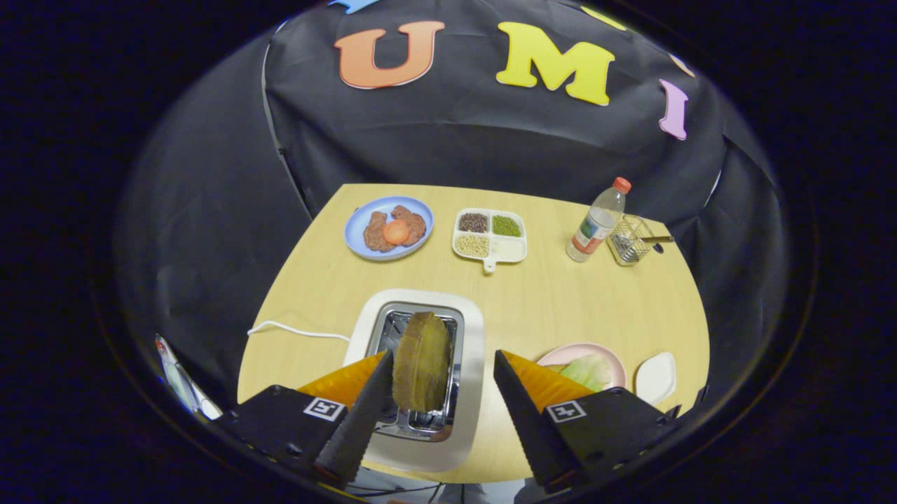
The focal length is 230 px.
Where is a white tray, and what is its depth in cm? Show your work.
Location: (506, 246)
Edges: (452, 236), (526, 245)
Size in the image = sqrt((526 - 452)^2 + (245 - 236)^2) = 75 px
Actual size ≈ 16.2 cm
Depth = focal length * actual size / size in the image = 230 * 16.2 / 75 = 49.7 cm
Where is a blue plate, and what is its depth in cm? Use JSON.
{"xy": [381, 205], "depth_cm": 52.9}
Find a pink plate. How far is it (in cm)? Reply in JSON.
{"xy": [565, 354], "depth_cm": 30.7}
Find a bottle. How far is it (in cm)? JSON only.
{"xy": [605, 212], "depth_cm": 35.2}
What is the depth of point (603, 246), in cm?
50.2
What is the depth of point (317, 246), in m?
0.46
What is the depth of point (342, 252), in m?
0.45
